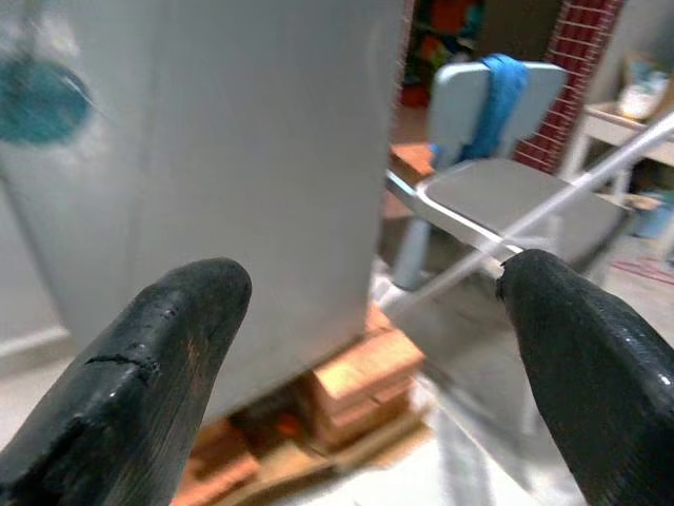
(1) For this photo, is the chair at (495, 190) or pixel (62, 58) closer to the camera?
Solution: pixel (62, 58)
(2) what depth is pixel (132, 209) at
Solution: 41.0 centimeters
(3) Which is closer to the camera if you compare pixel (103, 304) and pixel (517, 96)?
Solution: pixel (103, 304)
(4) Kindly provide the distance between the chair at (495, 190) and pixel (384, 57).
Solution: 49.4 centimeters
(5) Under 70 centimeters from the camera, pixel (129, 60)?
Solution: yes
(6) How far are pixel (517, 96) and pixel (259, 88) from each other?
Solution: 73.4 centimeters
